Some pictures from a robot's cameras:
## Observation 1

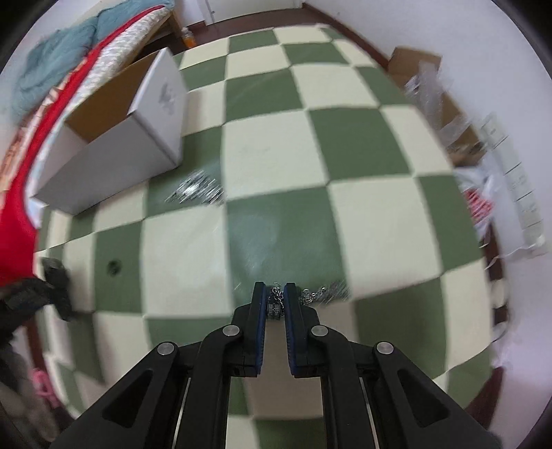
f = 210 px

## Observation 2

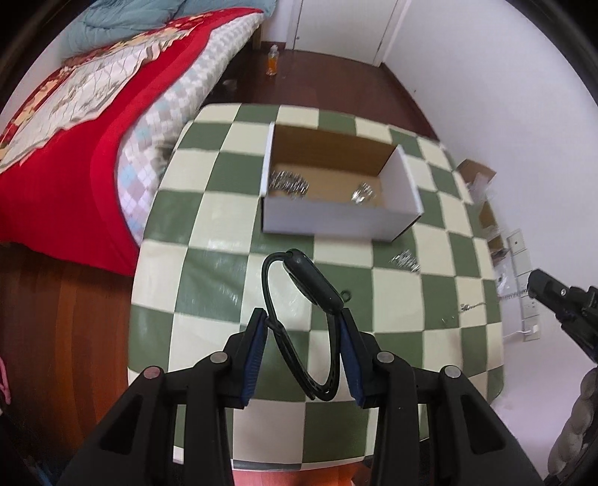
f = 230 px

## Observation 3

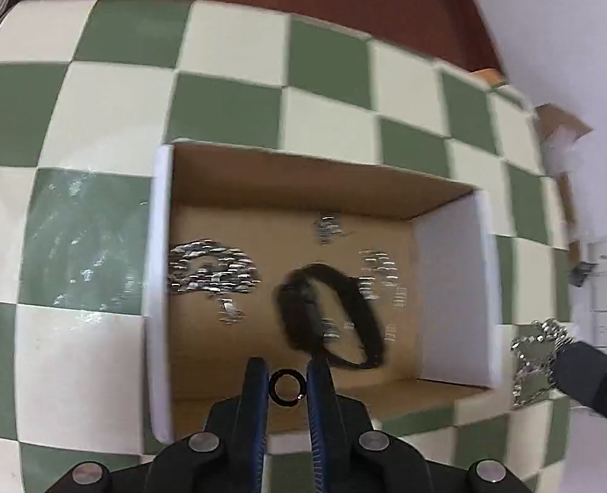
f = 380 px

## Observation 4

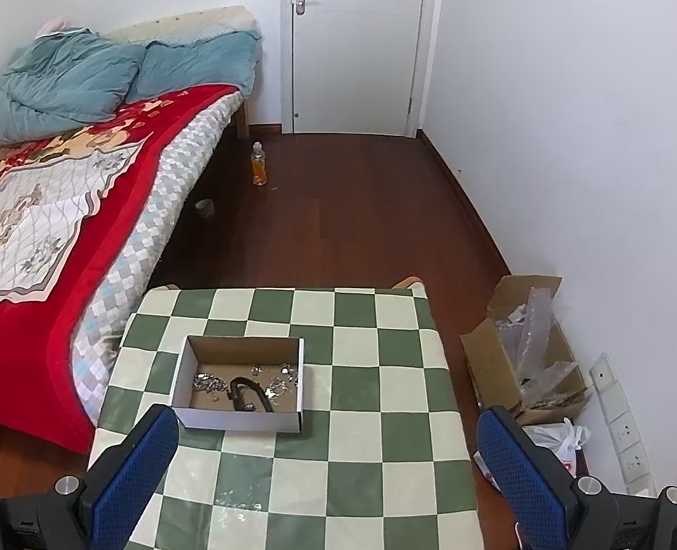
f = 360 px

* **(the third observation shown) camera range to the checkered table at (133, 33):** 0.219 metres
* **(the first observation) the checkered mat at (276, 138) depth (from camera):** 0.161 metres
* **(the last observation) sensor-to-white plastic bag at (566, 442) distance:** 0.634 metres
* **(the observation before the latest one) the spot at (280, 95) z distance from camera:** 0.252 metres
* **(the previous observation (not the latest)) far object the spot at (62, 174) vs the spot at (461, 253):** the spot at (461, 253)
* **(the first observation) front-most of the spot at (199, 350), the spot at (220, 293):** the spot at (199, 350)
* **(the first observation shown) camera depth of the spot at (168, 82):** 0.141 metres
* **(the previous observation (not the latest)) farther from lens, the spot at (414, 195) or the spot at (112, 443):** the spot at (414, 195)
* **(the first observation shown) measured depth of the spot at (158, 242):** 0.149 metres
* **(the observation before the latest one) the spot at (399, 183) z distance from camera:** 0.204 metres
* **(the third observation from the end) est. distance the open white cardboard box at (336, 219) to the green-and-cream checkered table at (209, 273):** 0.154 metres
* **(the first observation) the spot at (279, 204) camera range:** 0.146 metres
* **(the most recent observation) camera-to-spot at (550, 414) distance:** 0.766 metres
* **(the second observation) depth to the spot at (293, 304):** 0.246 metres
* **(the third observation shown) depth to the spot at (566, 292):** 0.350 metres
